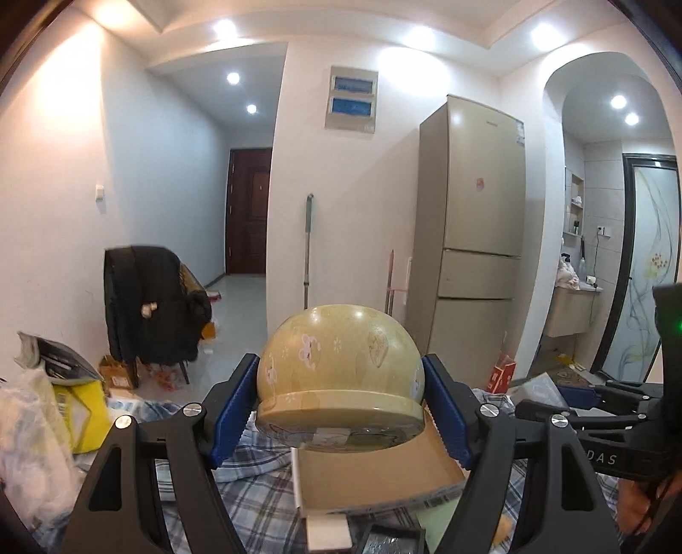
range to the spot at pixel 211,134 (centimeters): 285.5
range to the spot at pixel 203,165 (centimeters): 282.2
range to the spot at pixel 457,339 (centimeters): 131.9
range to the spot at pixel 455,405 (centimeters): 7.3
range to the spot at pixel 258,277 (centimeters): 414.9
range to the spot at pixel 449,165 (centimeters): 106.9
